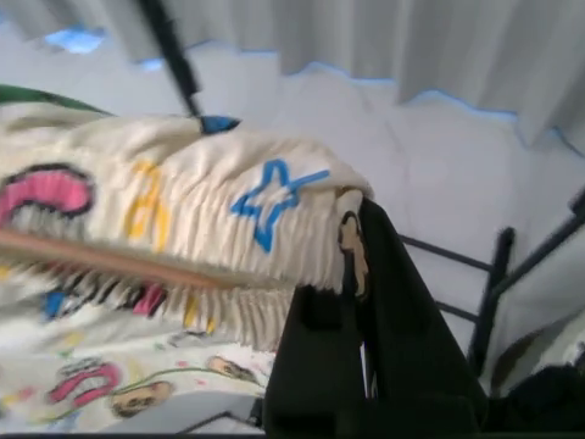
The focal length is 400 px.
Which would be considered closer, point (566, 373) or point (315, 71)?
point (566, 373)

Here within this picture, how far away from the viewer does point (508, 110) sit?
1169 mm

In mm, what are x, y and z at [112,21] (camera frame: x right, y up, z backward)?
(-598, 662, -1341)

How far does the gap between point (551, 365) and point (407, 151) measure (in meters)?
0.77

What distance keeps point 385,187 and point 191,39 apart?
3.033 ft

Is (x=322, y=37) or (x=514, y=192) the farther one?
(x=322, y=37)

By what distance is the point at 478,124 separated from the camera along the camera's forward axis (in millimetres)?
1160

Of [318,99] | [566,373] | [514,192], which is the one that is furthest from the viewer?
[318,99]

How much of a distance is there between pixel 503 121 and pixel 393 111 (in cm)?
33.3

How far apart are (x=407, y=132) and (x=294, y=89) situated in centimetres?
40.2

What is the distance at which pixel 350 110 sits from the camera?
1246 millimetres

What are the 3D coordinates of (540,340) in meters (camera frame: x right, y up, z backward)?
(0.442, -0.216, -0.671)

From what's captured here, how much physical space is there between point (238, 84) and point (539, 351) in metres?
1.16

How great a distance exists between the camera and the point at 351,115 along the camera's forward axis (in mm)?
1236

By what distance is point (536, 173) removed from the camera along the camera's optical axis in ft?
3.50

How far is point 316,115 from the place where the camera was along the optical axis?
1254mm

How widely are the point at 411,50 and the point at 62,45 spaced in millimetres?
1286

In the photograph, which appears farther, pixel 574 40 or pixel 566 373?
pixel 574 40

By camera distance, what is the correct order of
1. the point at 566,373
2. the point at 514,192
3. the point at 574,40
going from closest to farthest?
the point at 566,373 → the point at 574,40 → the point at 514,192

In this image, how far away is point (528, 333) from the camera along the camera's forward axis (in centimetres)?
88.7

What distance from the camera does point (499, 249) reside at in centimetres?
97.4

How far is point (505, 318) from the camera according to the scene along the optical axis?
2.992 ft

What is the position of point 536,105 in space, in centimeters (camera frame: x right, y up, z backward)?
(66.9, 31.3, -103.6)
